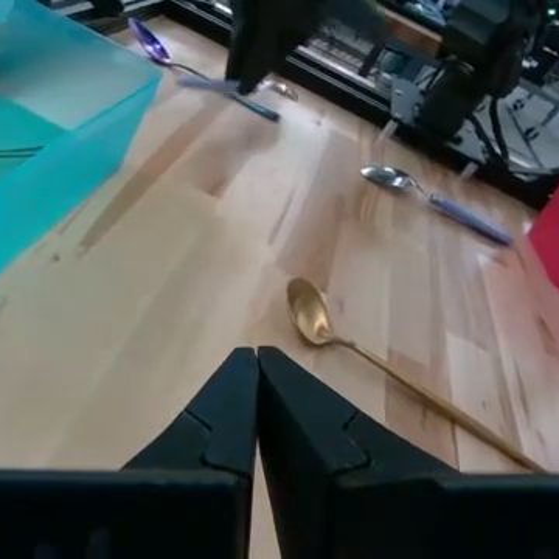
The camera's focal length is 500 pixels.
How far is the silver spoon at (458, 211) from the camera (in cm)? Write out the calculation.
Real span ≈ 16.0 cm
Edge pixels: (368, 167), (510, 236)
Span in the image = sqrt((510 - 368)^2 + (236 - 167)^2) = 158 px
Distance = focal length * real span / span in the image = 500 * 16.0 / 158 = 50.6 cm
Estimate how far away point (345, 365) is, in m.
0.279
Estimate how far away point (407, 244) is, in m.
0.415
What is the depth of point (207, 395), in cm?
8.0
